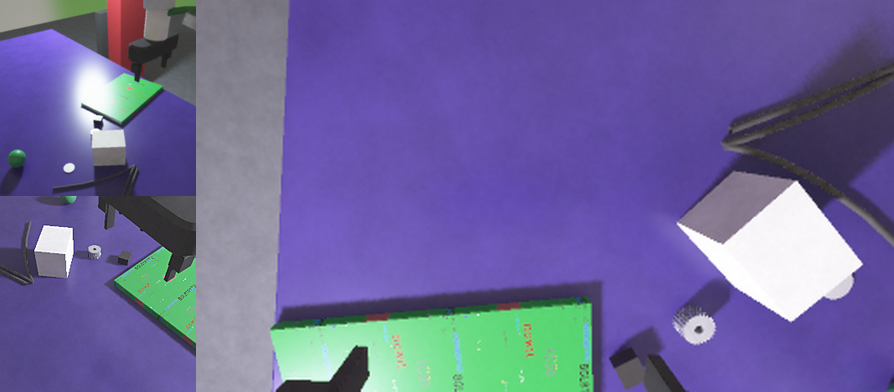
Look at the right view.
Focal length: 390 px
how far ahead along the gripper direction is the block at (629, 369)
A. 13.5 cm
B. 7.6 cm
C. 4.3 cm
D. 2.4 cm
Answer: A
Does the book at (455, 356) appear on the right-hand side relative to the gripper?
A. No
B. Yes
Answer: A
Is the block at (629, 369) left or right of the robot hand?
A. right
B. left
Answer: A
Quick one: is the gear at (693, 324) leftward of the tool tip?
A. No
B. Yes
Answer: A
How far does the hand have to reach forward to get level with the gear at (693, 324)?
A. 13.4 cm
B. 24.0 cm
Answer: A
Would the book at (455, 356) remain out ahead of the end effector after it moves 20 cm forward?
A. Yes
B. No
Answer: B
